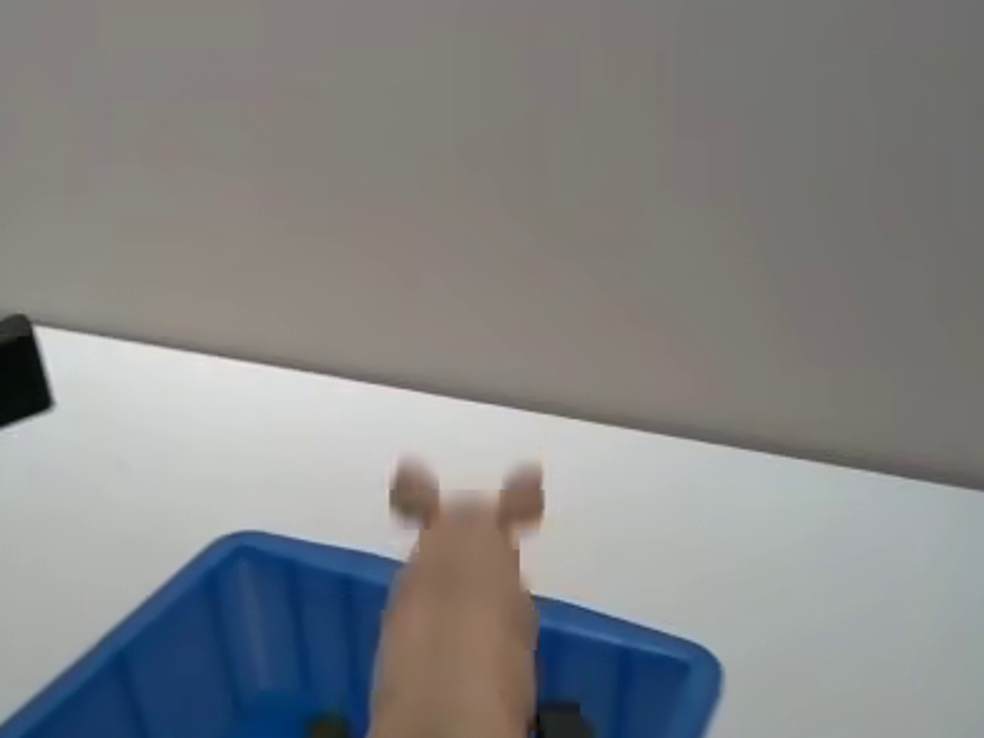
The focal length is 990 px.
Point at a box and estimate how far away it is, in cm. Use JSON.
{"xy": [370, 578], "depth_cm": 32.9}
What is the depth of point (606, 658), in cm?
30.0
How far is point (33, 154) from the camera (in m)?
0.66
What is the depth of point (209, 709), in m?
0.35
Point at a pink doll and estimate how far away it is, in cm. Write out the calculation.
Location: (458, 661)
Edge pixels: (371, 697), (532, 700)
Span in pixels = sqrt((532 - 371)^2 + (700 - 697)^2) = 161 px
Physical span: about 2.6 cm
Depth = focal length * physical span / span in pixels = 990 * 2.6 / 161 = 16.0 cm
